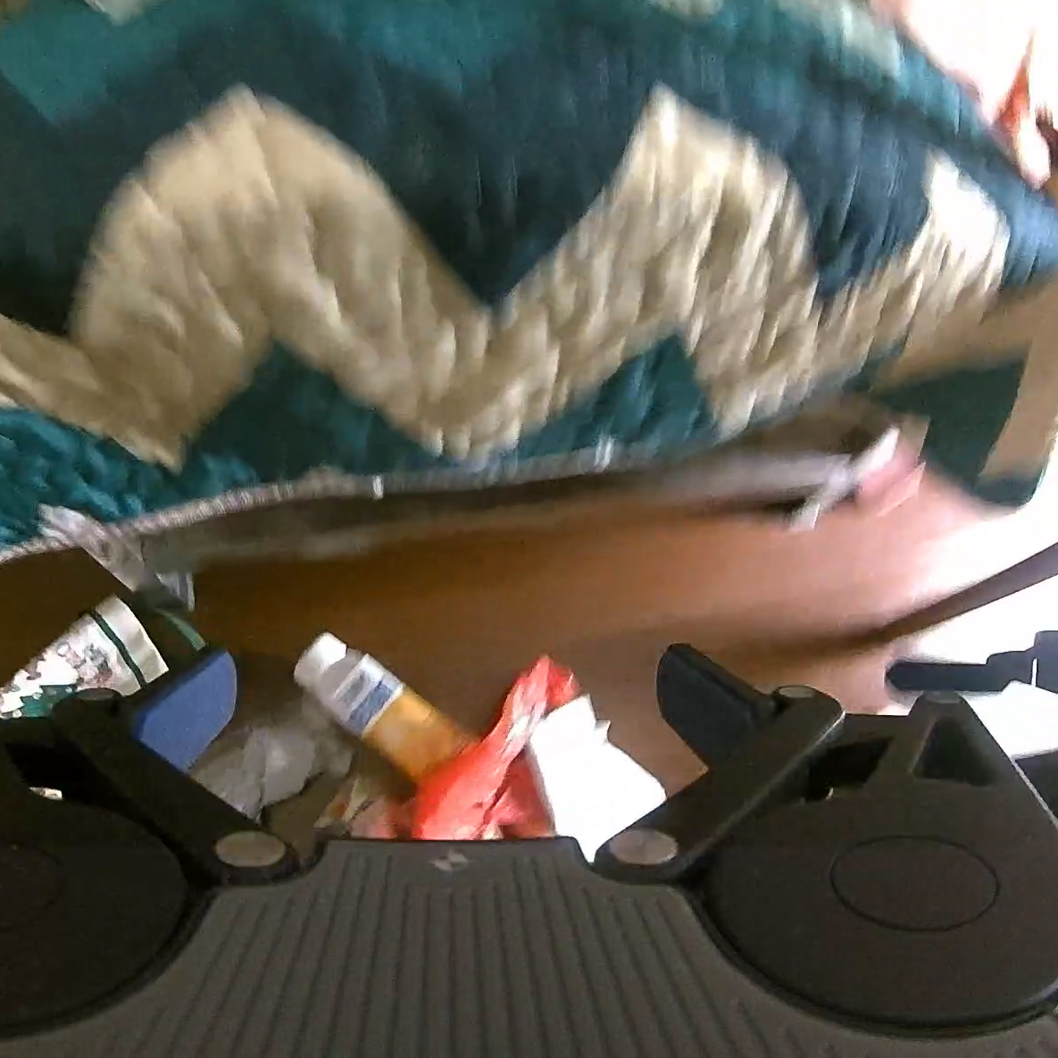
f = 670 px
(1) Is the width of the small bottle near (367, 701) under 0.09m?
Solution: Yep
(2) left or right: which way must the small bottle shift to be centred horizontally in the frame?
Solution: Right
